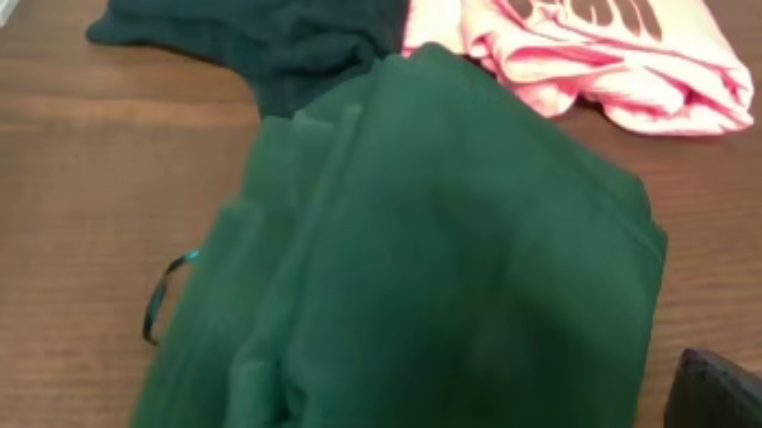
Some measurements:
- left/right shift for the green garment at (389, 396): right 1.7 cm
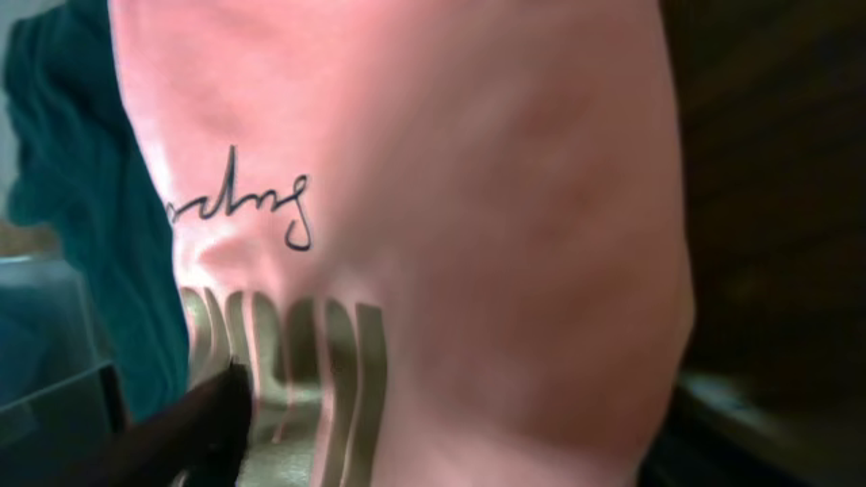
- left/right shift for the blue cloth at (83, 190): left 13.4 cm
